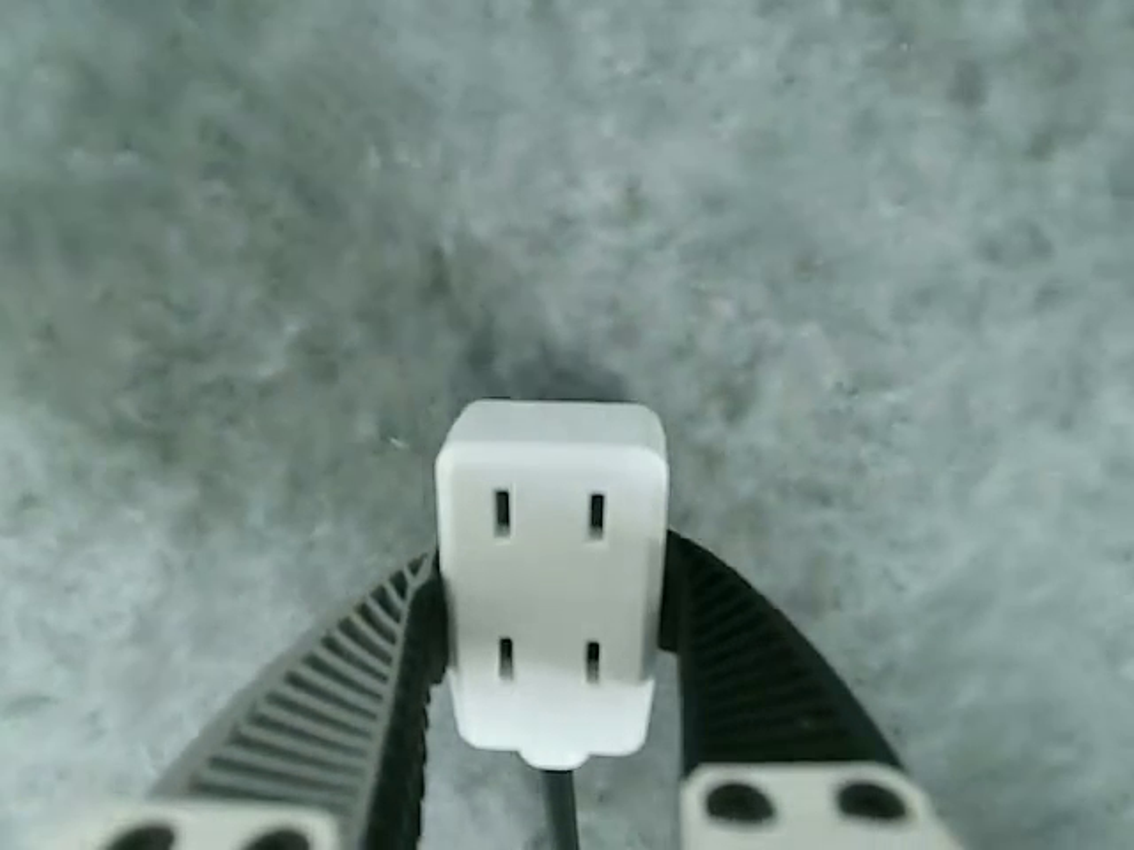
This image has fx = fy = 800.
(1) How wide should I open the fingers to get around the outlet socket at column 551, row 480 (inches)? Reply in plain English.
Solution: The real-world width of the outlet socket at column 551, row 480 is close to 1.2 inches.
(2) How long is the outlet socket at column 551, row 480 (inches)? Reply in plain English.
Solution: End to end, the outlet socket at column 551, row 480 spans about 2.2 inches.
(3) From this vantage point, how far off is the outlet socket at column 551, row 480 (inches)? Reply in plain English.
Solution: The outlet socket at column 551, row 480 appears at a camera distance of 4.0 inches.
